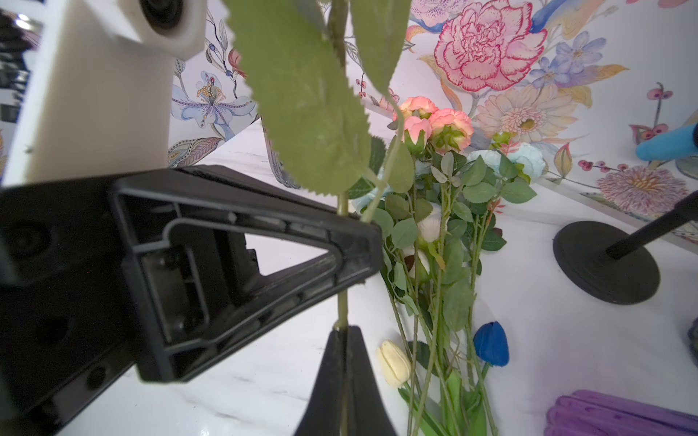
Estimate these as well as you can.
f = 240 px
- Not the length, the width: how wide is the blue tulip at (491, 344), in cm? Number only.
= 3.5
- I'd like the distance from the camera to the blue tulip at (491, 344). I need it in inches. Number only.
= 10.8
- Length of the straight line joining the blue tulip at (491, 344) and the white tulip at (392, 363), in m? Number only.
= 0.113
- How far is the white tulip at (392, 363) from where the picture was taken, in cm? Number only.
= 27.3
